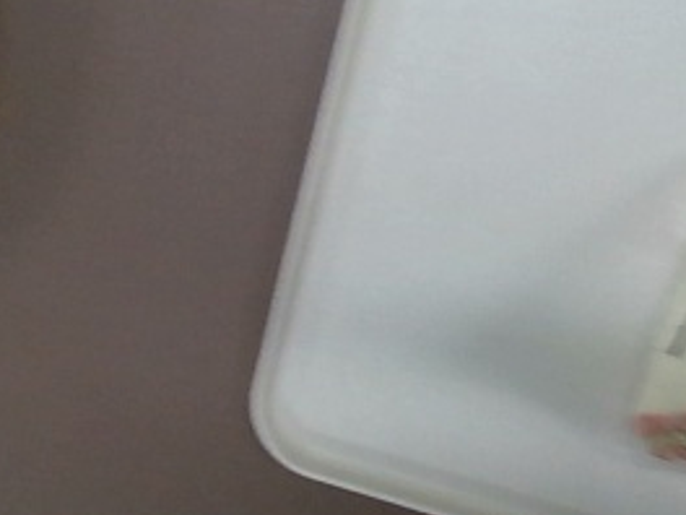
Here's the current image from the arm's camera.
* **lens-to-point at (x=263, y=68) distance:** 0.448 m.
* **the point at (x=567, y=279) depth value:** 0.429 m.
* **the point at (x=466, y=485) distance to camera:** 0.453 m.
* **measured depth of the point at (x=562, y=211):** 0.426 m.
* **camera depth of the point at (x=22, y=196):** 0.482 m.
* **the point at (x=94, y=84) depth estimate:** 0.466 m.
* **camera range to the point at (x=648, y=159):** 0.414 m.
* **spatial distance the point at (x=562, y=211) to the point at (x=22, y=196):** 0.245 m.
